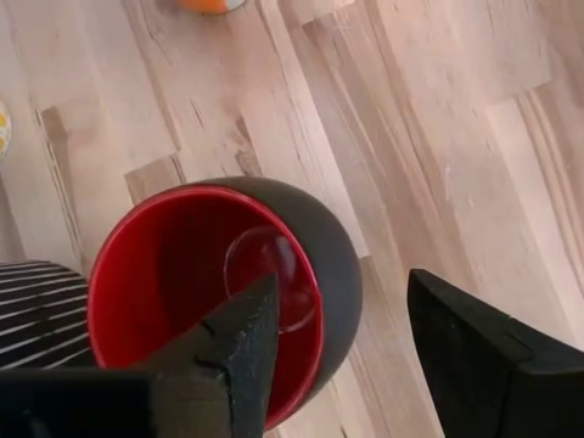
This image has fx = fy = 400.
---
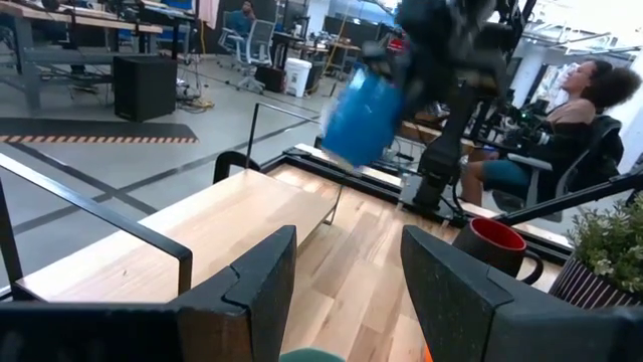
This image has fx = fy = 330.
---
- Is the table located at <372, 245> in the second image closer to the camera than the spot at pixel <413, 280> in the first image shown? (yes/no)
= no
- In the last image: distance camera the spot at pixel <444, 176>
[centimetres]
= 72.0
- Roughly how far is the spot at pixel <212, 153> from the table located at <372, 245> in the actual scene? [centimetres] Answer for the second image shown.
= 265.0
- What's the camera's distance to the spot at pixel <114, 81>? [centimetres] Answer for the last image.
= 314.4
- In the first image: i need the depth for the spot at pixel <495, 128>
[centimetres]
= 21.5
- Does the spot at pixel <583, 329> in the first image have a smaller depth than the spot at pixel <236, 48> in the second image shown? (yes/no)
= yes
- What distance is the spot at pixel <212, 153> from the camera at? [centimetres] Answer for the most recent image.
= 297.1
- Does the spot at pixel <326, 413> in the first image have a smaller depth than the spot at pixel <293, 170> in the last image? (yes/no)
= yes
